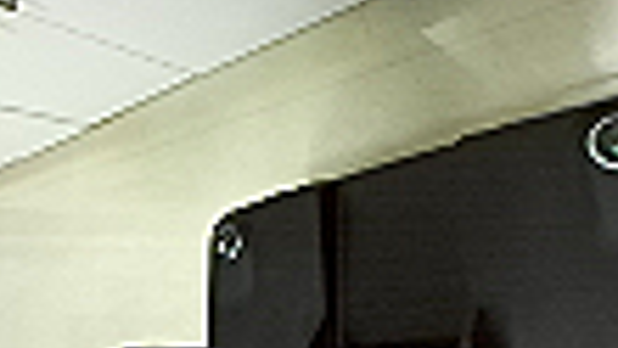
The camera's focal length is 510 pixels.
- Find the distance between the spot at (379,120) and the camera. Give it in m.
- 0.971 meters.
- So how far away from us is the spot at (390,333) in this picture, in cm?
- Estimated at 62.8 centimeters.
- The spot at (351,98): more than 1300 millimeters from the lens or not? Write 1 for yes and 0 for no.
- 0
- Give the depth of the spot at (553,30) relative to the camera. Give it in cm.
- Approximately 80.7 centimeters.
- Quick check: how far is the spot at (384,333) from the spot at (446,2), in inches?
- 23.6 inches
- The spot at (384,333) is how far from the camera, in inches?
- Depth: 24.9 inches.
